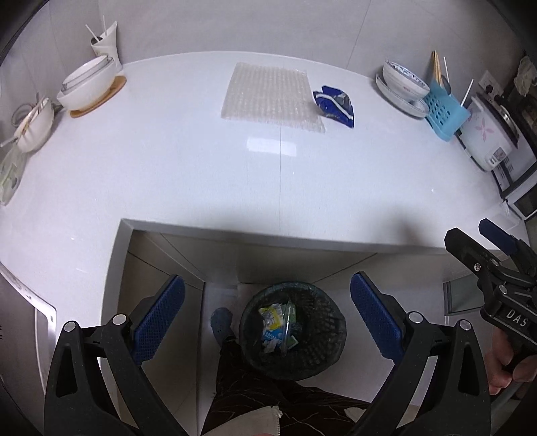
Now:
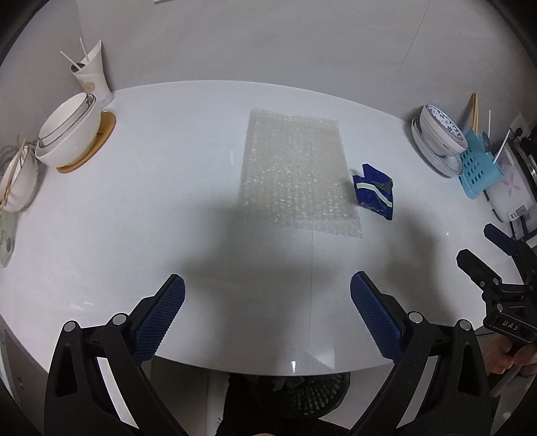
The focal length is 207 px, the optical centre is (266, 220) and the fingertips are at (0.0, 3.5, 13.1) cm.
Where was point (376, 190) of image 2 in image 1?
[334, 101]
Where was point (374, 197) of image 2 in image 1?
[333, 105]
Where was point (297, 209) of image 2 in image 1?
[268, 114]
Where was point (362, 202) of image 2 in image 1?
[324, 111]
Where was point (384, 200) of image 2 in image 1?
[344, 112]
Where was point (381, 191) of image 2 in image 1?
[341, 105]
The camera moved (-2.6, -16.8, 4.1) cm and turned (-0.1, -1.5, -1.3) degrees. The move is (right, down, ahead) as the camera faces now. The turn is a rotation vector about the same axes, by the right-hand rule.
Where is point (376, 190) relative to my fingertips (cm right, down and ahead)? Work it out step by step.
In image 1: (334, 101)
Lens distortion: too large to triangulate
Depth ≈ 26.9 cm
Right of the camera ≈ 16.0 cm
Down from the camera ≈ -4.4 cm
From the fingertips = (right, down, depth) − fingertips = (16.0, -4.4, 26.9) − (0.0, 3.5, 13.1) = (16.0, -7.9, 13.8) cm
Between the fingers? no
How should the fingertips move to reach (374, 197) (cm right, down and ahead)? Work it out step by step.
In image 1: (333, 105)
Lens distortion: too large to triangulate
Depth ≈ 26.8 cm
Right of the camera ≈ 15.5 cm
Down from the camera ≈ -3.3 cm
From the fingertips = (right, down, depth) − fingertips = (15.5, -3.3, 26.8) − (0.0, 3.5, 13.1) = (15.5, -6.8, 13.7) cm
Between the fingers? no
